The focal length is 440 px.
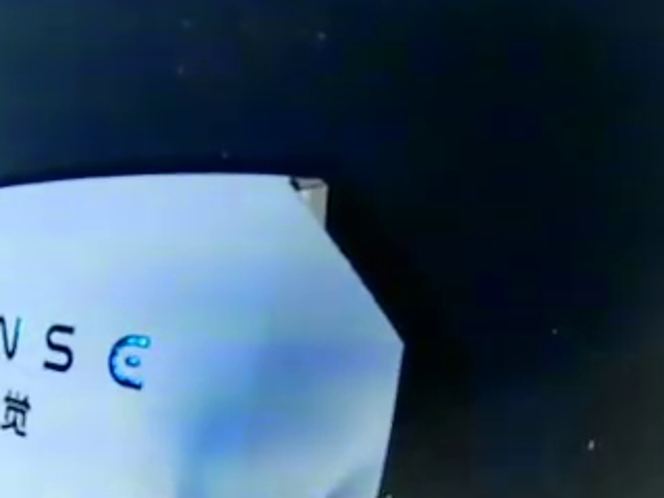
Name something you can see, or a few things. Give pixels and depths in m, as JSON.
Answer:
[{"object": "lid", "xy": [150, 372], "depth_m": 0.106}]

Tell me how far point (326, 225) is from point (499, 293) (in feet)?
0.23

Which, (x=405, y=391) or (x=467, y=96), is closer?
(x=467, y=96)

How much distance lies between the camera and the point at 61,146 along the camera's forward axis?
169 mm

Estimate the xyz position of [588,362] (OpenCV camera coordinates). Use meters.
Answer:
(0.109, 0.039, 0.155)

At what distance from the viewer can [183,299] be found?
4.66 inches

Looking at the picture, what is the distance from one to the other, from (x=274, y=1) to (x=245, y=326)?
0.12 m

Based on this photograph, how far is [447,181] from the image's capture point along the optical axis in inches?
5.94

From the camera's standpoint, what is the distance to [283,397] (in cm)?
11.0

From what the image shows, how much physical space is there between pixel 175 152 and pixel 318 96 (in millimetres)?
60

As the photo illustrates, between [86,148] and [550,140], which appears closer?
[550,140]

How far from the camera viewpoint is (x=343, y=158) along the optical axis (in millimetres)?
154

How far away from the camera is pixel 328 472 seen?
9.8cm

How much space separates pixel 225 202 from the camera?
0.13 metres

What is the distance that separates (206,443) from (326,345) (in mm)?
41

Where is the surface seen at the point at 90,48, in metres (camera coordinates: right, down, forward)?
(-0.098, -0.095, 0.156)

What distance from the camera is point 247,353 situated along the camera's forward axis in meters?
0.11

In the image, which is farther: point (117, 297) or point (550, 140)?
point (550, 140)
